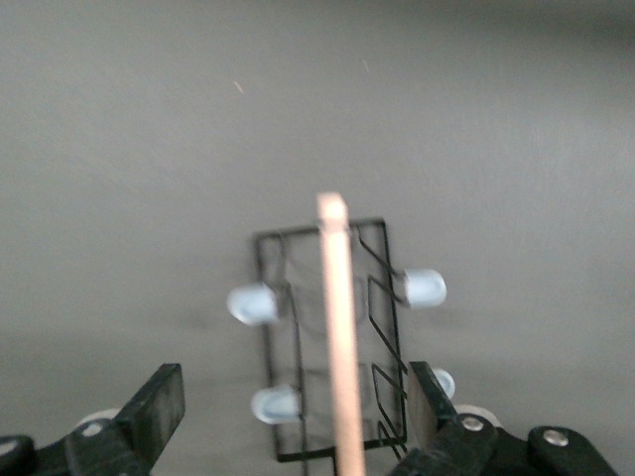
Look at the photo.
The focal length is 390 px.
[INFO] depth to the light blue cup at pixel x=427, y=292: 40 centimetres.
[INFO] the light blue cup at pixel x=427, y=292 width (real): 4 centimetres.
